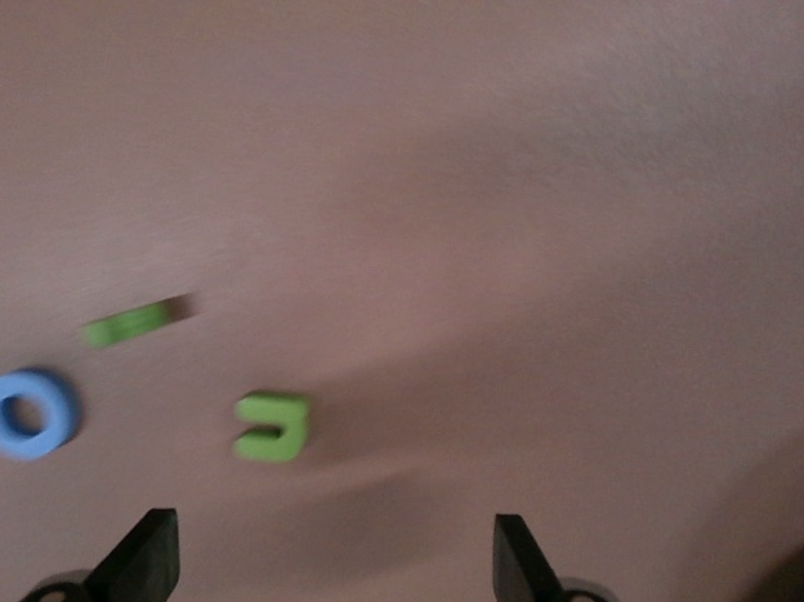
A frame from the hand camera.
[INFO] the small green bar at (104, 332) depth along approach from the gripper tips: 16 mm
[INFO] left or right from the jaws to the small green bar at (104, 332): Left
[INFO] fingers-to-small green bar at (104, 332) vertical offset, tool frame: Up by 63 mm
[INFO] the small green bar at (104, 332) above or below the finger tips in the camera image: Above
